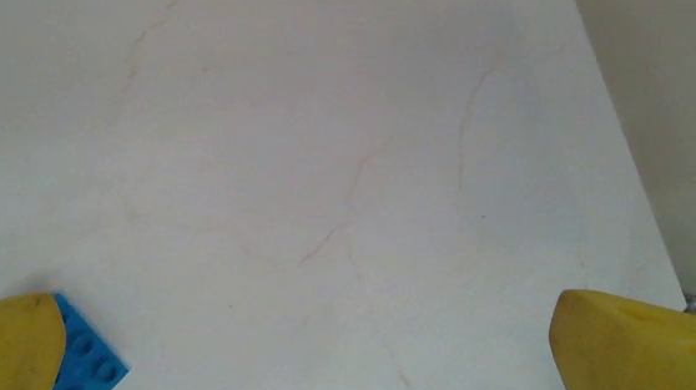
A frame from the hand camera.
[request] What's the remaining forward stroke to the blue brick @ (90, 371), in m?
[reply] 0.074
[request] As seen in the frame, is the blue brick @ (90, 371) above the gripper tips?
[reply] no
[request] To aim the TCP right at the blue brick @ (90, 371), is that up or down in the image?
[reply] down
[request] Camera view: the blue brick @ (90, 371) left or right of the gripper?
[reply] left
